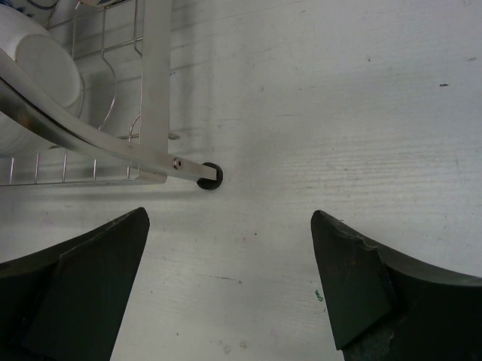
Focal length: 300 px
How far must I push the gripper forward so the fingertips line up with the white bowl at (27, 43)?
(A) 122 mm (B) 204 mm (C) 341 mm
A
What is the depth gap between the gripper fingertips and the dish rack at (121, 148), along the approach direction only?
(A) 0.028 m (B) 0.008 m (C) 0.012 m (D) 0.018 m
A
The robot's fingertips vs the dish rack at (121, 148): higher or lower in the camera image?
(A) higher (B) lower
B
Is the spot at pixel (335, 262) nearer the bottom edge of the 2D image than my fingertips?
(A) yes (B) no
A
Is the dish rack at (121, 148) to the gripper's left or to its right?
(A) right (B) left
B
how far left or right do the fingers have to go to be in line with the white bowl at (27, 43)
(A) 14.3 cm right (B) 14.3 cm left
B
